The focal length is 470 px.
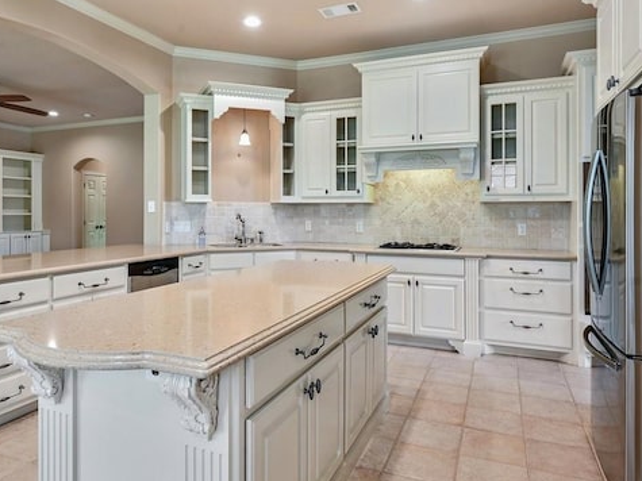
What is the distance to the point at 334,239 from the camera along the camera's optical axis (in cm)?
518

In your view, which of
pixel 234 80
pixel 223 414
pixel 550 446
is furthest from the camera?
pixel 234 80

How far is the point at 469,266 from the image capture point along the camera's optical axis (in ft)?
13.3

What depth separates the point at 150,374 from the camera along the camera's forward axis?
120cm

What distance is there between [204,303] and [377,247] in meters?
2.96

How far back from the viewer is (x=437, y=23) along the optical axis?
4.20 metres

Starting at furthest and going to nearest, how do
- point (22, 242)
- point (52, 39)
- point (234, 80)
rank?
point (22, 242), point (234, 80), point (52, 39)

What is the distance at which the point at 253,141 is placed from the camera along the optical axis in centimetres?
518

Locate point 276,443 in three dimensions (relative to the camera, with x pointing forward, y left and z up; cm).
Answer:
(143, 14, -62)

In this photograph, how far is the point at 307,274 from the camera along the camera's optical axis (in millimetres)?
2423

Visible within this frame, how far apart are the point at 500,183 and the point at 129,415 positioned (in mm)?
3823

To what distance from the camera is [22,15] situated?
10.5 ft

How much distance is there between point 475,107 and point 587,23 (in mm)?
1222

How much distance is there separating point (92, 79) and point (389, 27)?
374cm

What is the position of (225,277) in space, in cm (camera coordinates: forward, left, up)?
(233, 48, -19)

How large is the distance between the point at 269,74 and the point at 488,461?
4.22 meters

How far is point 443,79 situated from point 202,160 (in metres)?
2.42

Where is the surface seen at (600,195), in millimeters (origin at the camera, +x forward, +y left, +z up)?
(2216, -1267, 207)

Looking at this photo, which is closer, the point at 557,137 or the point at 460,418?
the point at 460,418

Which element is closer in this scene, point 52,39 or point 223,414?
point 223,414

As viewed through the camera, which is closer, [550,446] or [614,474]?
[614,474]

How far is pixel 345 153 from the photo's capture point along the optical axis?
192 inches

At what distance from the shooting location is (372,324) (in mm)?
2509
